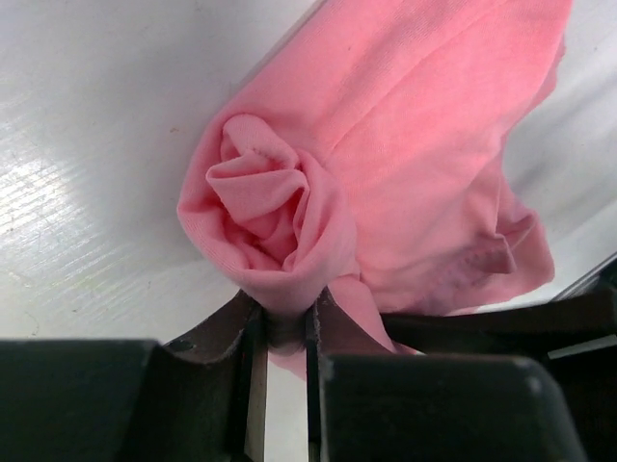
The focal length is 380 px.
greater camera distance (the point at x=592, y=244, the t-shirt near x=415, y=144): point at x=592, y=244
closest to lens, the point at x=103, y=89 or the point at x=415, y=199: point at x=103, y=89
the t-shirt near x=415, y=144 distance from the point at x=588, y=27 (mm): 112
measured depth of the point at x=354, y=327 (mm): 89
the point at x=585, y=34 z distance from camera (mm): 178
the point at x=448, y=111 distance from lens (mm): 150
